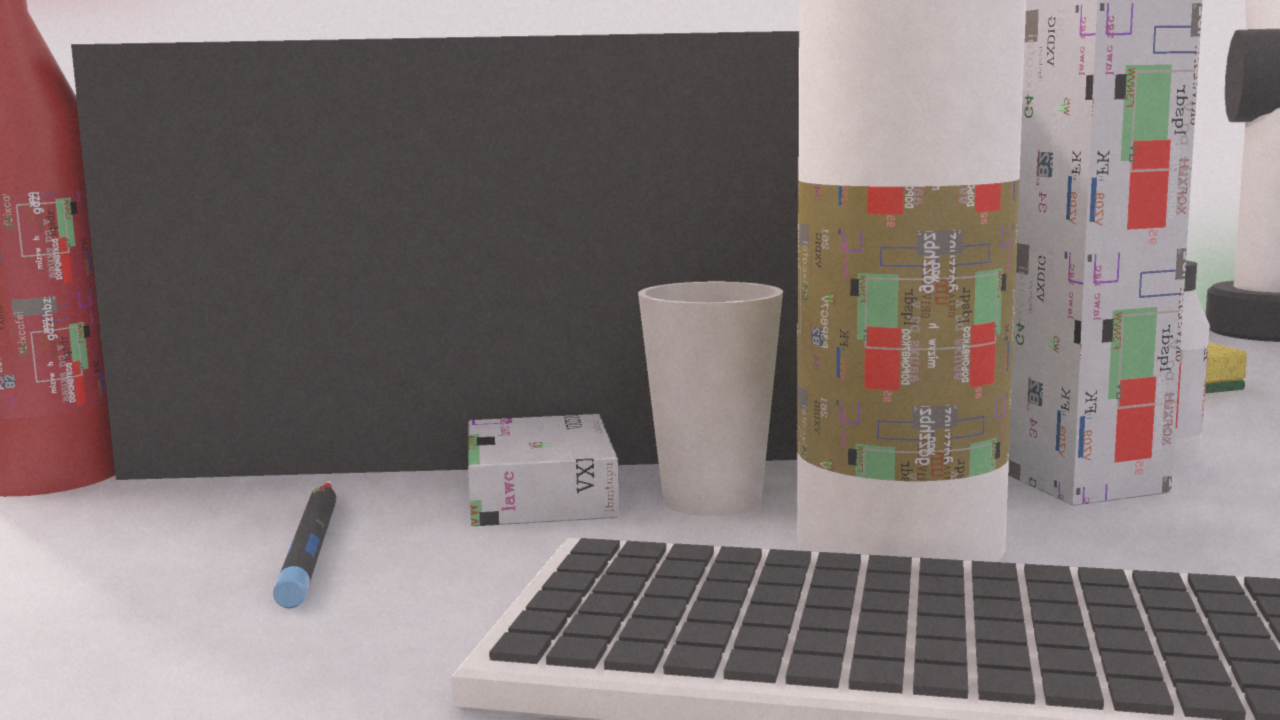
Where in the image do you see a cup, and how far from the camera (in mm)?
(711, 390), 585 mm

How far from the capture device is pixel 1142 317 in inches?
23.57

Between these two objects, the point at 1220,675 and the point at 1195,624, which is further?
the point at 1195,624

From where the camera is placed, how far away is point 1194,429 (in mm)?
665

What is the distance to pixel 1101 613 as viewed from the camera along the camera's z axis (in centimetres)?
44.0

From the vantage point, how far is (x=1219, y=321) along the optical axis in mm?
1003

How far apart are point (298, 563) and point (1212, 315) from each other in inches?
30.26

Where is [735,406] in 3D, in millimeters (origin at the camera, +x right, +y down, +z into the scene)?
(43, 21, 589)

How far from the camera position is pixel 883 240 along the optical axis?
1.634ft

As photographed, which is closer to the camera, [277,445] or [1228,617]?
[1228,617]

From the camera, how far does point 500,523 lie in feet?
1.95

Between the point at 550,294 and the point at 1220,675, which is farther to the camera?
the point at 550,294

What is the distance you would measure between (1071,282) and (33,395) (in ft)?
1.64

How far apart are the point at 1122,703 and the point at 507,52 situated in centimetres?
41.9

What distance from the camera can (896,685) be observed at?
1.283 ft

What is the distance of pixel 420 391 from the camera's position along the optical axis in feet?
2.22

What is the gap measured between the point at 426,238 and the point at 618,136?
109mm

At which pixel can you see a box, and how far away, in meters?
(541, 470), 0.593 meters

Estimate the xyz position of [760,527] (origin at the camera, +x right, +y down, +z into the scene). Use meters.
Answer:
(0.054, 0.075, 0.586)
